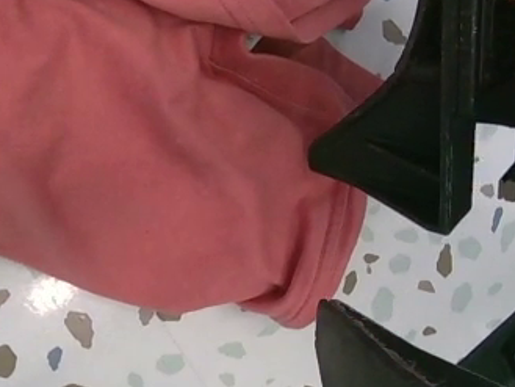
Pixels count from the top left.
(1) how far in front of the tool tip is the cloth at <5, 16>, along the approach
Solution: 138 millimeters
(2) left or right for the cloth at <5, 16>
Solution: left
